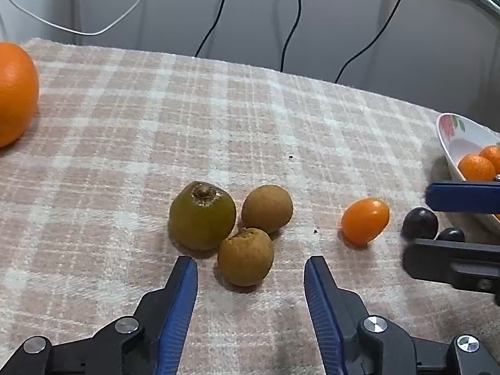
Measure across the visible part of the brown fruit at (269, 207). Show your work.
True span ≈ 2.6 cm
Edges: (244, 201), (291, 214)
Apparent span = sqrt((291 - 244)^2 + (214 - 201)^2) = 49 px
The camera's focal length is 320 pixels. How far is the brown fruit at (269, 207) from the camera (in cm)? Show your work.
Depth = focal length * true span / apparent span = 320 * 2.6 / 49 = 17.0 cm
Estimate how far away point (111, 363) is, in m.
0.060
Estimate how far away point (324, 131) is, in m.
0.252
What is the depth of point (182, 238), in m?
0.143
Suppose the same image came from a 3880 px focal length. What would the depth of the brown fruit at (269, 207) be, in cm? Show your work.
Depth = focal length * true span / apparent span = 3880 * 2.6 / 49 = 205.9 cm
